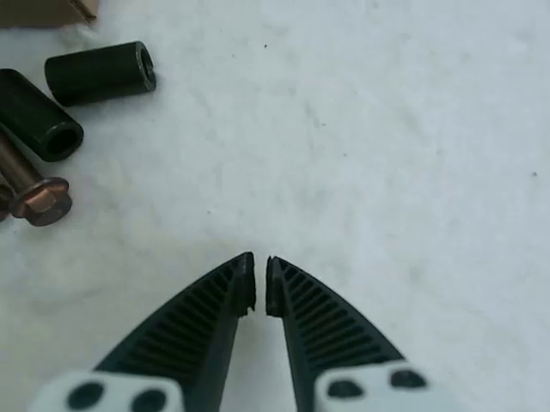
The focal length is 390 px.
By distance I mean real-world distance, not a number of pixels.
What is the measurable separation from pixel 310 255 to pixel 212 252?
0.040m

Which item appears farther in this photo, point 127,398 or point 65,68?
point 65,68

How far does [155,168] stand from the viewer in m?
0.165

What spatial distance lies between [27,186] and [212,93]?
0.080 metres

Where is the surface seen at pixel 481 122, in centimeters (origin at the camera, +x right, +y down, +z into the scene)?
(8.4, -3.6, 16.5)

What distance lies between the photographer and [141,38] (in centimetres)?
17.0

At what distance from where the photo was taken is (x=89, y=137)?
0.167m

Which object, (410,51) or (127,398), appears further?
(410,51)

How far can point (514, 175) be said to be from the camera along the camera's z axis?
0.163 m

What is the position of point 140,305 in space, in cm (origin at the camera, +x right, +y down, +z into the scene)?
(-5.8, 4.0, 15.8)

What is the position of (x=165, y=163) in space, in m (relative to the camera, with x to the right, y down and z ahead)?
(-0.050, -0.018, 0.165)

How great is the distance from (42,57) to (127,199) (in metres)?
0.073

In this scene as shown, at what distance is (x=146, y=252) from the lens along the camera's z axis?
0.162m

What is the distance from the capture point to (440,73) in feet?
0.550

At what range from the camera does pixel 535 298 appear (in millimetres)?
158

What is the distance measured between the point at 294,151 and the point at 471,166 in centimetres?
7.4

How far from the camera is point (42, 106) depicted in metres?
0.153

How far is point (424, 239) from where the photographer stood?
0.160 m

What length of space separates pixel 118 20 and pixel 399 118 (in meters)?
0.130

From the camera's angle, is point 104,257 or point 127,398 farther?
point 104,257

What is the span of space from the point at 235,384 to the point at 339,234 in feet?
0.238
